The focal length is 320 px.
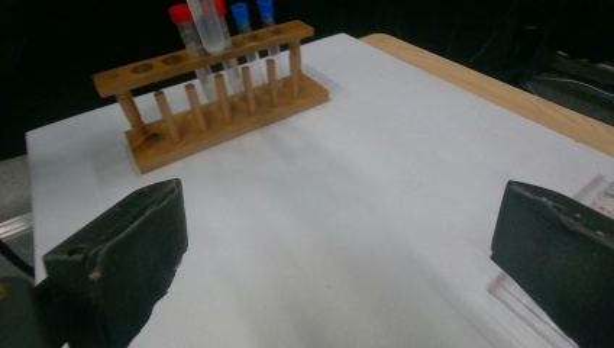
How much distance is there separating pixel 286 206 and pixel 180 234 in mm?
207

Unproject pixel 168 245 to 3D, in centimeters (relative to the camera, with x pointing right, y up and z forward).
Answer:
(-3.4, -1.8, 7.6)

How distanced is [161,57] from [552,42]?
1715 mm

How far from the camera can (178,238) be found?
3.17 inches

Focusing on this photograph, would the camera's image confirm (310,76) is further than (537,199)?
Yes

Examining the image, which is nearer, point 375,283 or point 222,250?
point 375,283

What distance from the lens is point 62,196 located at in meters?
0.31

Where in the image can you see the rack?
(217, 93)

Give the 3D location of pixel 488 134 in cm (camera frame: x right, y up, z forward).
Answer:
(20.4, 4.4, 35.1)

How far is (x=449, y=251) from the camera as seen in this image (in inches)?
9.76

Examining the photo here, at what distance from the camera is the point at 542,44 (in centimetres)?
132.4

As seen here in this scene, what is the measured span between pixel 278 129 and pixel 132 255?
316 millimetres

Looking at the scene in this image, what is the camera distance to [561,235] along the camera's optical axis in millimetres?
67

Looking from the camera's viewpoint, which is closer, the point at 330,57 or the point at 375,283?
the point at 375,283

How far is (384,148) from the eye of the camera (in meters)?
0.34

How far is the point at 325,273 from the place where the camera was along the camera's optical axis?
0.24 meters

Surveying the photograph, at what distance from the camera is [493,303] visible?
217 mm

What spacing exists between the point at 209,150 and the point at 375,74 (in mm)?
265
